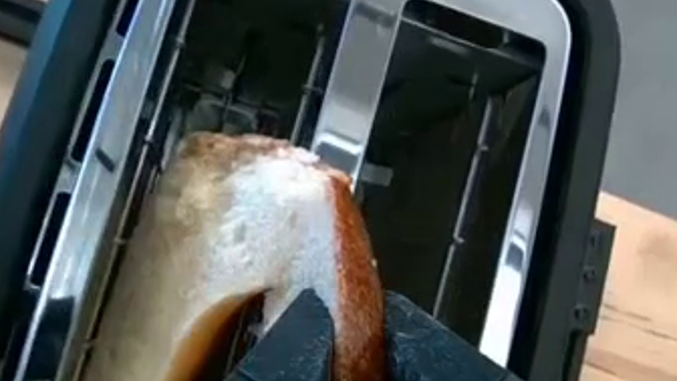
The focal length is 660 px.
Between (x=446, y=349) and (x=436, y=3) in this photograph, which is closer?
(x=446, y=349)

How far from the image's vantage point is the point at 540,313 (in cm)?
15.3

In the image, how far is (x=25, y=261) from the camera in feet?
0.430

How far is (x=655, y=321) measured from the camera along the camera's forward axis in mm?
388

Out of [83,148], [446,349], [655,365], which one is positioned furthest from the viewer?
[655,365]

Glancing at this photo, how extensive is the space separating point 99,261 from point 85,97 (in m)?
0.036

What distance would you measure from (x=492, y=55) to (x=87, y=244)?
0.105m

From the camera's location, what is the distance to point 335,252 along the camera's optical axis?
9.8cm

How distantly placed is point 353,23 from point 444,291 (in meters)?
0.068

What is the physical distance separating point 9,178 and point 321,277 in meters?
0.074

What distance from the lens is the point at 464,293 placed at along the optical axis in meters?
0.159

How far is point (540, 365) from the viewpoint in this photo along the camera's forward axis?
150 mm

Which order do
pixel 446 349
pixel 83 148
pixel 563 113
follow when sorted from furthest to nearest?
pixel 563 113 → pixel 83 148 → pixel 446 349

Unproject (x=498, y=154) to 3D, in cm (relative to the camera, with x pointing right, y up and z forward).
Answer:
(4.0, 0.9, 16.6)

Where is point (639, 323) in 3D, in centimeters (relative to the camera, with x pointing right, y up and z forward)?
(17.4, -7.8, 38.4)

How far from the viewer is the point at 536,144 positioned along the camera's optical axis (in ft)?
0.519

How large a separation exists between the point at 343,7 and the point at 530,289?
3.16 inches

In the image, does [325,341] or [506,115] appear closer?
[325,341]

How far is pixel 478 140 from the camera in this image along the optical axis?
173 millimetres

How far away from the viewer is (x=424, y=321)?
3.63 inches

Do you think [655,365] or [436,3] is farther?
[655,365]

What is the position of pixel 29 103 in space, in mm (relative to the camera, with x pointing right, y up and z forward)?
(-65, 18, 135)

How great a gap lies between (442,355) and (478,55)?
0.337ft
